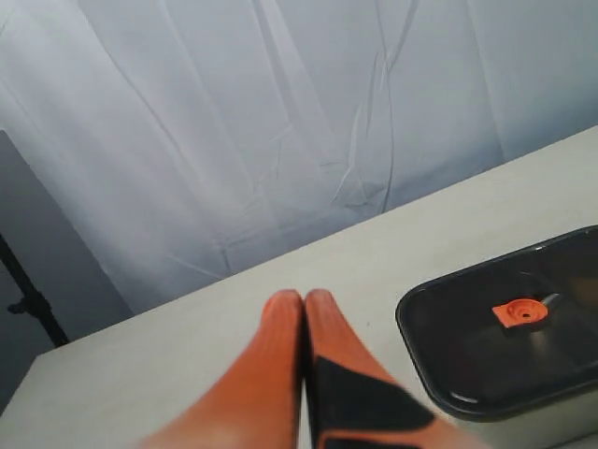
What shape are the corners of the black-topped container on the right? Rounded
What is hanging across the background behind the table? It is a whitish sheet or curtain with creases in it.
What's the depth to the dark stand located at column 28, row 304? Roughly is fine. approx. 30in
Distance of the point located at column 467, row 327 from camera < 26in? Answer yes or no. yes
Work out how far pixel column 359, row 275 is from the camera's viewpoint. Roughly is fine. approx. 24in
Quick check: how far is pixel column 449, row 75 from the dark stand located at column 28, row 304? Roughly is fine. approx. 31in
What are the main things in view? Pale table, whitish sheet, black-topped container, orange part, gripper fingers, dark upright
